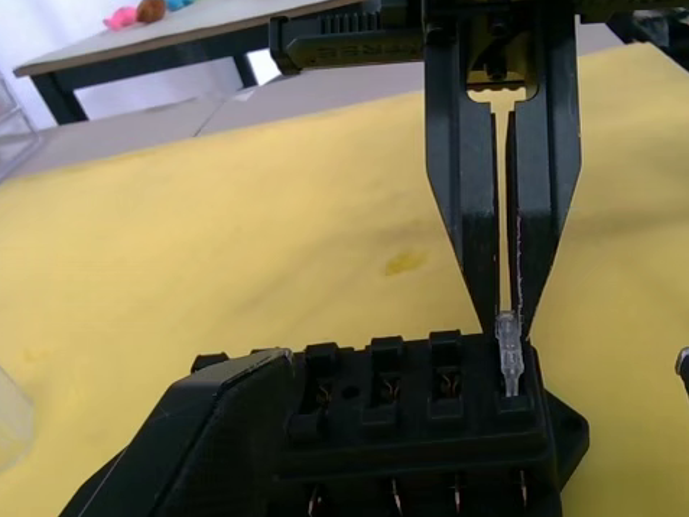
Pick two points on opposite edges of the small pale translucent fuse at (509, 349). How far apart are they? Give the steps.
Physical size ≈ 1.9 cm
Endpoints: (506, 312), (514, 396)
Size in the image = √((514 - 506)² + (396 - 312)²) = 84 px
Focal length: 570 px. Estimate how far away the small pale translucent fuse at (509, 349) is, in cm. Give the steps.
Distance from the camera = focal length × physical size / size in the image = 570 × 1.9 / 84 = 12.9 cm
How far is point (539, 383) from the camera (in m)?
0.121
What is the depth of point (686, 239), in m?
0.196
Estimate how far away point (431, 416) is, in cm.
11.6
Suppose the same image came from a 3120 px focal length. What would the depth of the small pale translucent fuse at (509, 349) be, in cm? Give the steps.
Distance from the camera = focal length × physical size / size in the image = 3120 × 1.9 / 84 = 70.6 cm
